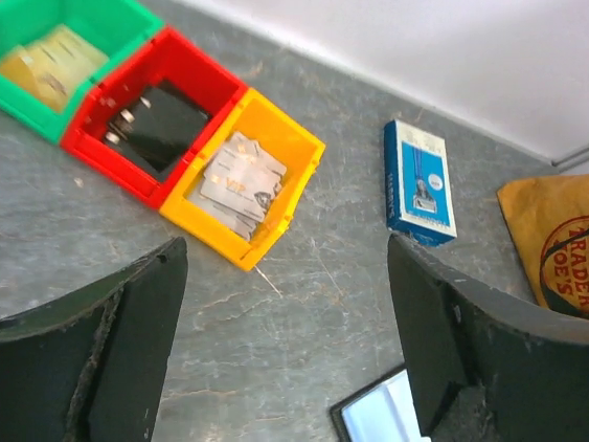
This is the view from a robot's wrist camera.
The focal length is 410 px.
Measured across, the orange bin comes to twelve centimetres.
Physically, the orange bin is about eighteen centimetres in length.
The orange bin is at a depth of fifty-two centimetres.
